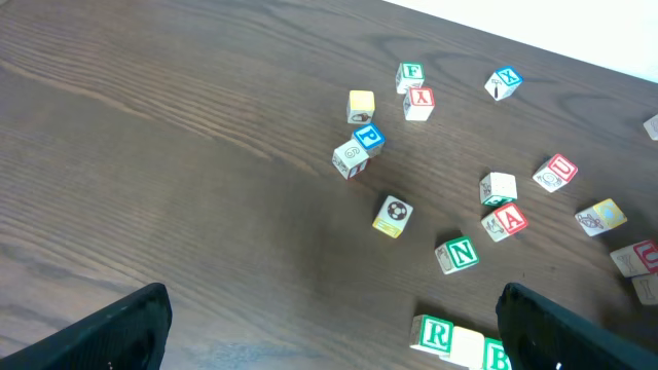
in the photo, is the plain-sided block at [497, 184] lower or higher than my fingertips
In the photo, the plain-sided block at [497, 184] appears higher than the fingertips.
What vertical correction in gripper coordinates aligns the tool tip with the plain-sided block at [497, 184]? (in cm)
It's 9.5 centimetres down in the gripper's frame.
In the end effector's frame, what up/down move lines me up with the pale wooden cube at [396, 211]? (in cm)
You'd move 10.9 centimetres down.
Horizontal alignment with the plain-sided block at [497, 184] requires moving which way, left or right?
Right.
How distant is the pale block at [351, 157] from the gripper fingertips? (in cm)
That's about 29.3 centimetres.
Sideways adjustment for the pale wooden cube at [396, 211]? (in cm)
Maybe 6.9 centimetres to the right.
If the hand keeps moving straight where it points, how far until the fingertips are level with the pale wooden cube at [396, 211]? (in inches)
9.3 inches forward.
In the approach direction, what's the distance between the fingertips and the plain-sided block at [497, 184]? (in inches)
10.8 inches more.
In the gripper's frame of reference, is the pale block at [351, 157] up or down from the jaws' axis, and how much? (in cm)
It's 6.7 centimetres down.
